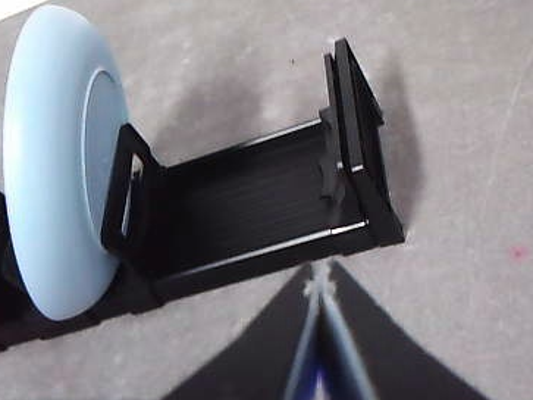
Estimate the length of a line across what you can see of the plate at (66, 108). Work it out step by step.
Physical size ≈ 17.9 cm
Edge pixels: (55, 318), (71, 11)
Size in pixels = sqrt((71 - 55)^2 + (318 - 11)^2) = 307 px
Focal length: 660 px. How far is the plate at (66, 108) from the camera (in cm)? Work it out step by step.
Depth = focal length * physical size / size in pixels = 660 * 17.9 / 307 = 38.5 cm
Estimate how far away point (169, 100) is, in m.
0.611
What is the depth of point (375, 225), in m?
0.407
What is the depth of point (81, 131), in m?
0.373
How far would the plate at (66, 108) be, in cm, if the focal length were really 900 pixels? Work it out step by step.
Depth = focal length * physical size / size in pixels = 900 * 17.9 / 307 = 52.5 cm
